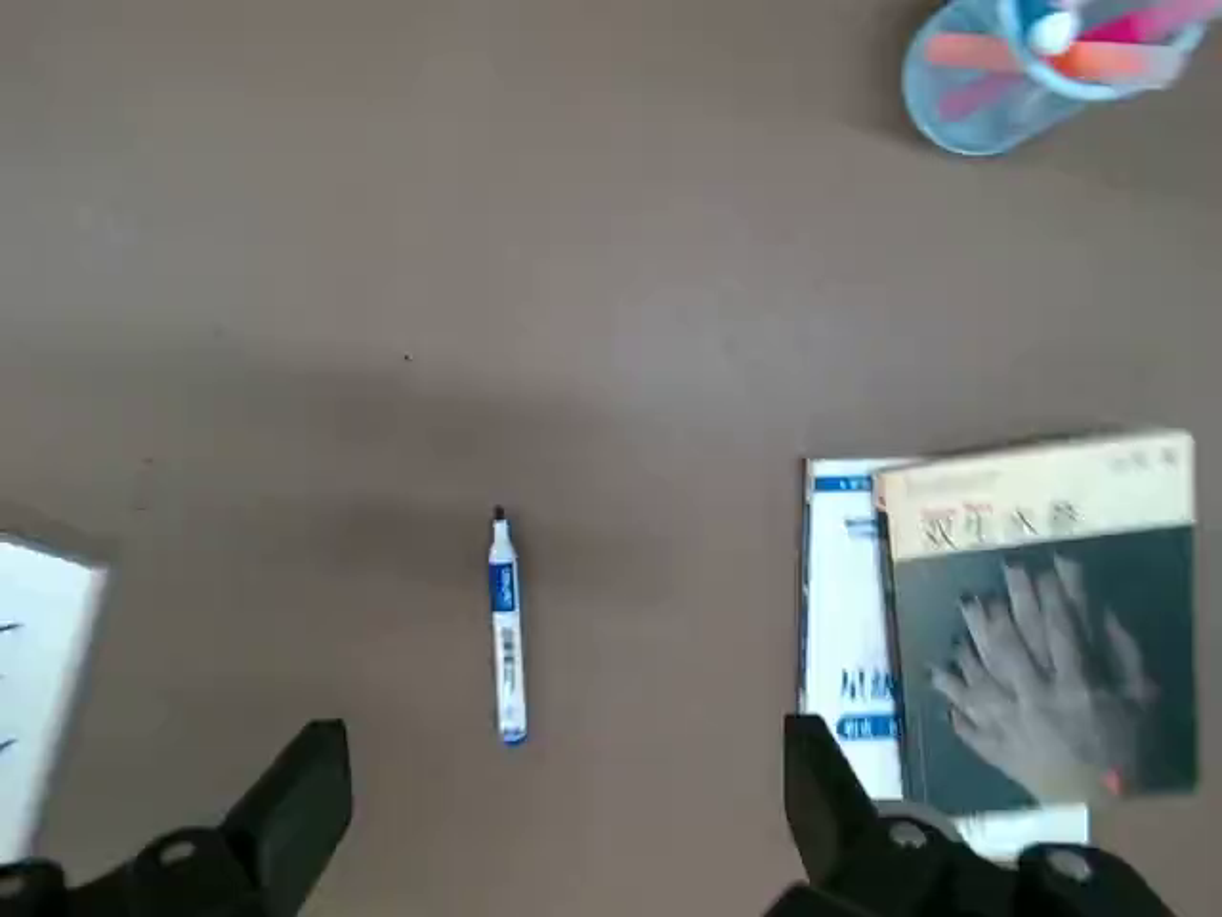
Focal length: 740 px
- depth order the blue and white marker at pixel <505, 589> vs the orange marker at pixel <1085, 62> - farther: blue and white marker
